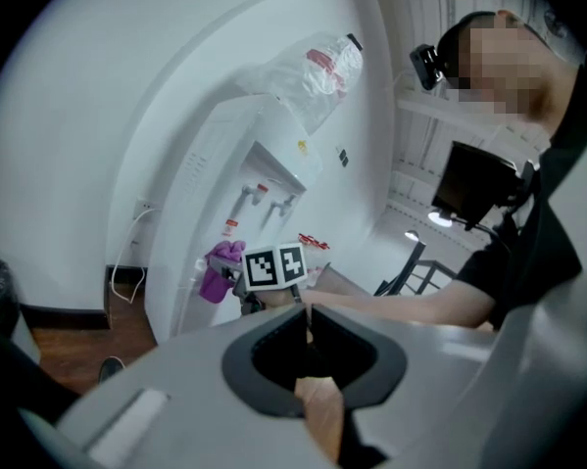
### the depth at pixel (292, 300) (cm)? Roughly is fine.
around 23 cm

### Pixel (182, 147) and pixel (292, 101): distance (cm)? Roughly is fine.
around 45 cm

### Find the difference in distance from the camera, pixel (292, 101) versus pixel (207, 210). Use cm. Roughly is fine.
around 5 cm

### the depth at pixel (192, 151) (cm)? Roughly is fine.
around 33 cm

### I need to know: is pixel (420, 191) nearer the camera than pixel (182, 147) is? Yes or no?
no

